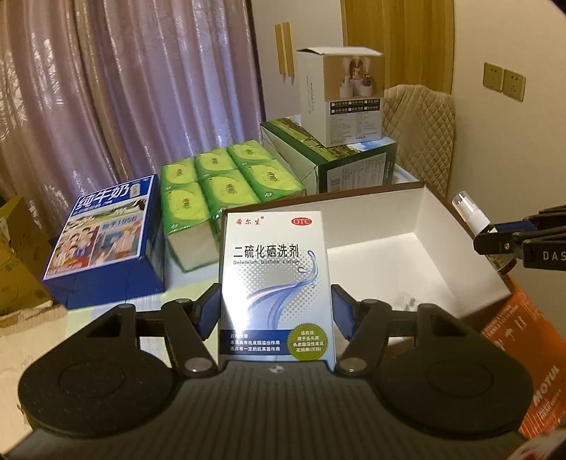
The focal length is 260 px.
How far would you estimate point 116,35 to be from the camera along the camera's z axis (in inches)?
32.87

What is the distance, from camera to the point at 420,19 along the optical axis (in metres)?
0.54

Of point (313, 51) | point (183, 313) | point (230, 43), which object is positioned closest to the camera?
point (183, 313)

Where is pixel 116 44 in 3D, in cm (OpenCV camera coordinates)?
(-76.7, -86.0, 86.0)

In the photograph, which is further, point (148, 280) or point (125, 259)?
point (148, 280)

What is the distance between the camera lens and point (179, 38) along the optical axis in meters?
0.98

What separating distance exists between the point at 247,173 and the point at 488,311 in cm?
45.1

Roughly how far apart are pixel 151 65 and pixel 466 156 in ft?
4.76

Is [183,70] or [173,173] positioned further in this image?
[183,70]

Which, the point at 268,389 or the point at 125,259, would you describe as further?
the point at 125,259

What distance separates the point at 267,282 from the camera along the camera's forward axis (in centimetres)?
13.9

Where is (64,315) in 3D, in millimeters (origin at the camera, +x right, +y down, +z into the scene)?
(-445, 189, 394)

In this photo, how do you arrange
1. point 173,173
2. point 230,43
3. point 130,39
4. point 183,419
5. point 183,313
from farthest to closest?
point 230,43
point 130,39
point 173,173
point 183,313
point 183,419

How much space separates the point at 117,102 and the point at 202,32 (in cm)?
54.2

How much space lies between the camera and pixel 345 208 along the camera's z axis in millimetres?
399

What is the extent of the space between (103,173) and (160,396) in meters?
1.55

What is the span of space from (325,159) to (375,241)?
0.559 feet

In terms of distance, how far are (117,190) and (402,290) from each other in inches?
23.49

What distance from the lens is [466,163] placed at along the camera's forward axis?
2.601 ft

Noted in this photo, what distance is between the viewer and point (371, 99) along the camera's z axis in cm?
43.2

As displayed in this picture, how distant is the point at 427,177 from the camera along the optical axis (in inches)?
31.82

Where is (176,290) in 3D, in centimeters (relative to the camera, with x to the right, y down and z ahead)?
(-16.8, 10.9, 41.2)

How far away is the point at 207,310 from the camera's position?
4.41 inches
